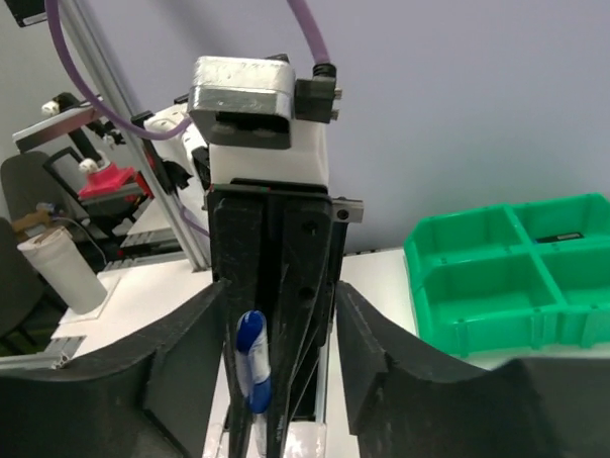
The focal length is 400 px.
Need the left-right offset of the blue pen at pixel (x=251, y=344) wrt the fingertips. Use cm. Roughly is fine.

The sideways correction needed to align the end effector with the blue pen is 1 centimeter left.

